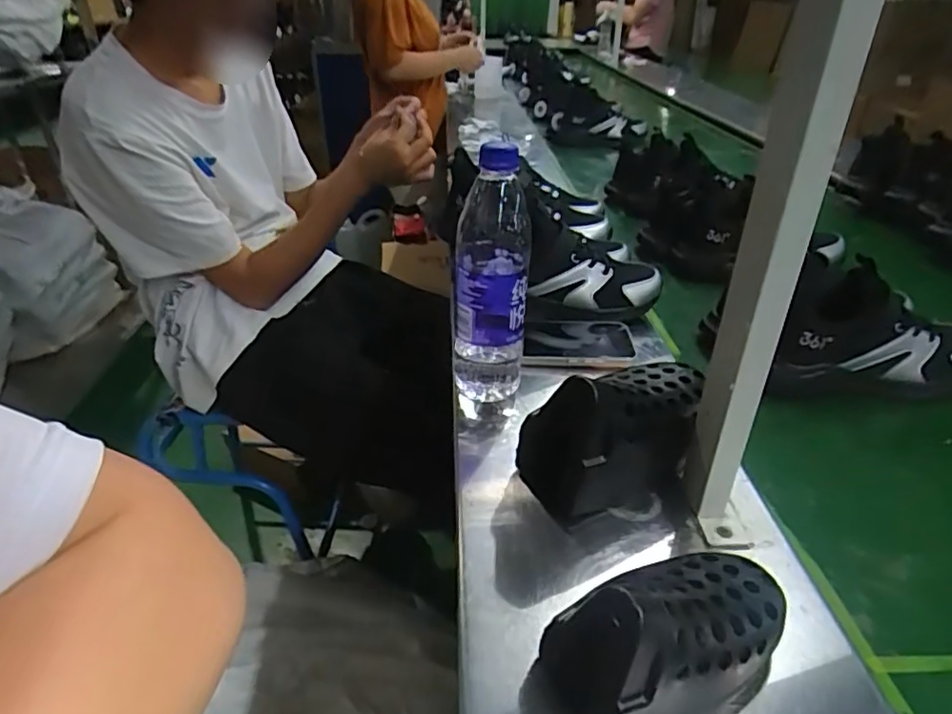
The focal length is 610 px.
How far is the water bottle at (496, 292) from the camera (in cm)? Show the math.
Opposite edges: (491, 140), (491, 405)
Physical size ≈ 23.5 cm
Size in pixels = 405 - 140 = 265 px
Depth = focal length * physical size / size in pixels = 610 * 23.5 / 265 = 54.1 cm
